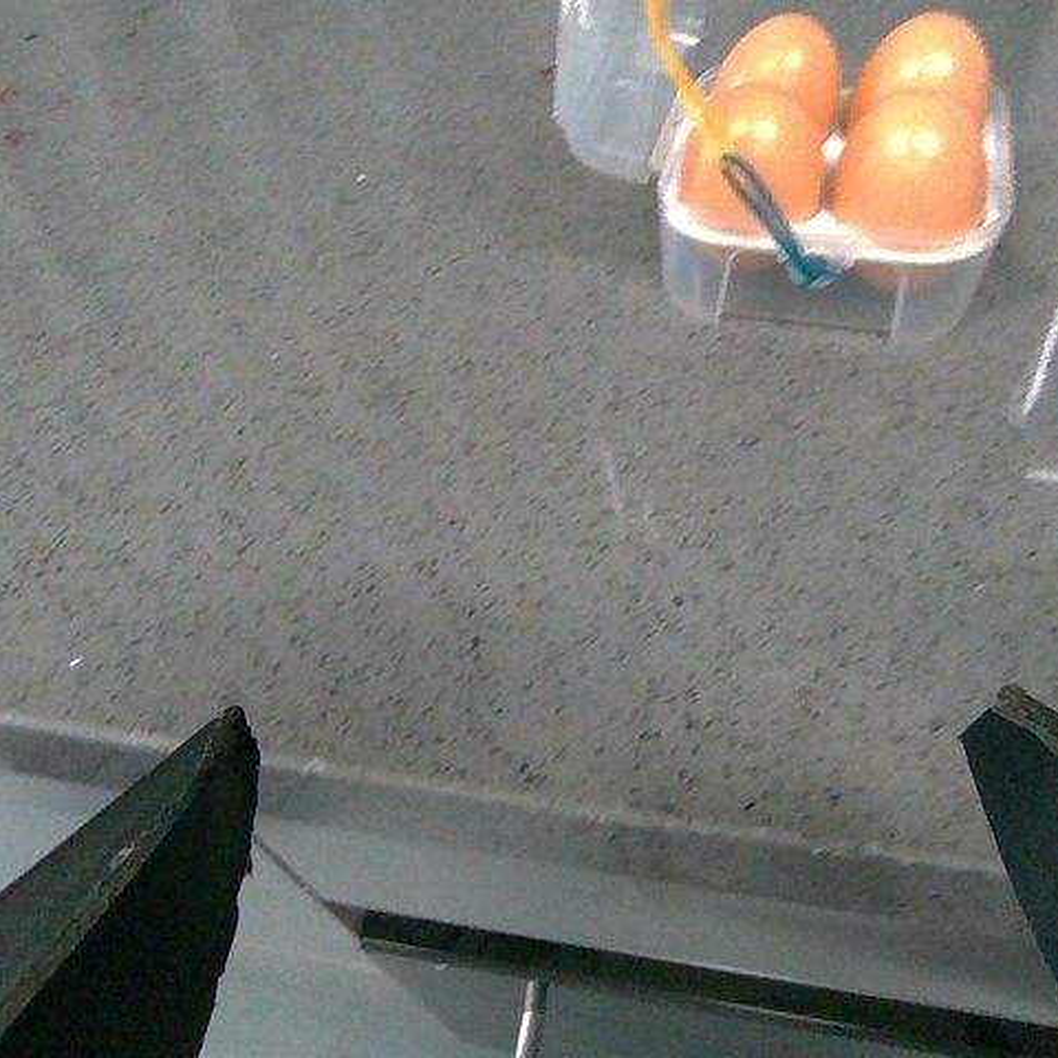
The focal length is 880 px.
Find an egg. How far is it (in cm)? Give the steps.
Position in the image: (787, 54)
Edge pixels: (738, 43), (841, 82)
Apparent size = √((841 − 738)² + (82 − 43)²) = 110 px
True size ≈ 3.4 cm
Distance from the camera = focal length × true size / apparent size = 880 × 3.4 / 110 = 27.2 cm
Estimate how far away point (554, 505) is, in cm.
23.6
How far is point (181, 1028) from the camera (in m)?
0.08
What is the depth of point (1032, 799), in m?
0.09
